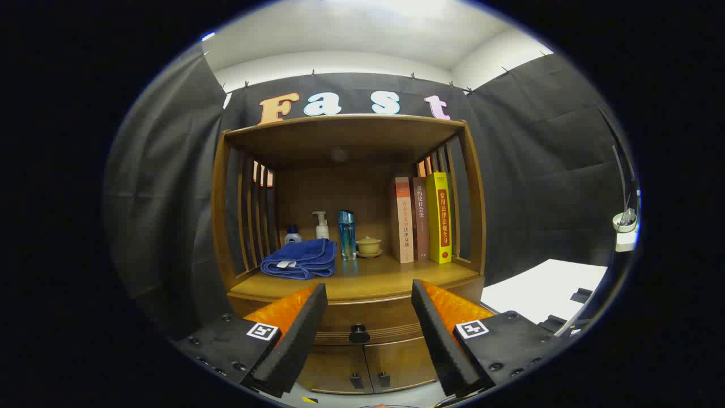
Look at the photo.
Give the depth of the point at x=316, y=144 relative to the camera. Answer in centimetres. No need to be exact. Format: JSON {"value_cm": 47}
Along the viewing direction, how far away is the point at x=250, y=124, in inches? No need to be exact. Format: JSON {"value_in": 37}
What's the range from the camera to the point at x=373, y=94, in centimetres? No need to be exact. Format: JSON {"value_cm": 112}
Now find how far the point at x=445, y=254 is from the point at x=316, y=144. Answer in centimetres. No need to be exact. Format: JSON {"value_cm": 50}
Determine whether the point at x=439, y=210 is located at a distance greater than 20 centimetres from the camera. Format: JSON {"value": true}
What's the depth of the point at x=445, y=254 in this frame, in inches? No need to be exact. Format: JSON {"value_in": 19}
